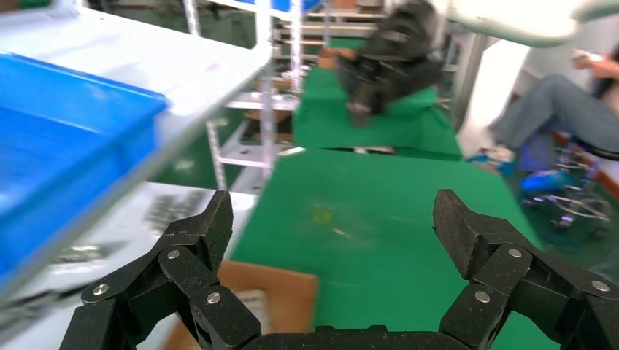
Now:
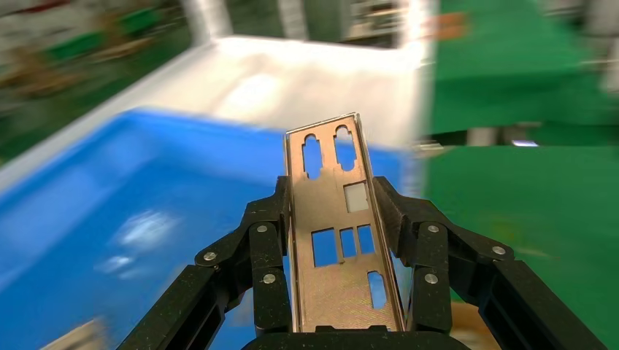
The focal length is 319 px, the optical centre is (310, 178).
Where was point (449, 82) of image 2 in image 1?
[329, 103]
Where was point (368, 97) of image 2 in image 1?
[201, 76]
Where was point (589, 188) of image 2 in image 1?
[399, 186]
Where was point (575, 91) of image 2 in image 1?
[426, 124]
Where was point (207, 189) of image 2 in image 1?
out of view
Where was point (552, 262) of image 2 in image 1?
[352, 238]
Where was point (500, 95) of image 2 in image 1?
[371, 119]
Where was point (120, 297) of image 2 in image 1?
out of view
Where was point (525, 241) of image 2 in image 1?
[337, 223]
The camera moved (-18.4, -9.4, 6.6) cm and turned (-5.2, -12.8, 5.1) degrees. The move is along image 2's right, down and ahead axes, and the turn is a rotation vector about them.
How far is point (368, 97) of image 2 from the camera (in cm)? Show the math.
In image 1: (201, 76)
Lens distortion: small
Corrected for the turn = (201, 76) rotated by (5.2, 12.8, -5.1) degrees = (264, 56)
Shift in x = 264 - 368 = -104 px
Pixels from centre = 264 - 310 = -46 px
Depth = (focal length * move right - pixels from centre * move ahead) / shift = (319 * (-18.4) - (-46) * 6.6) / (-104) = (-5869.6 - (-303.6)) / (-104) = -5566 / (-104) = 53.5 cm
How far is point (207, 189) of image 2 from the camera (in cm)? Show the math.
In image 1: out of view, so can't triangulate
Depth ≈ 37.8 cm
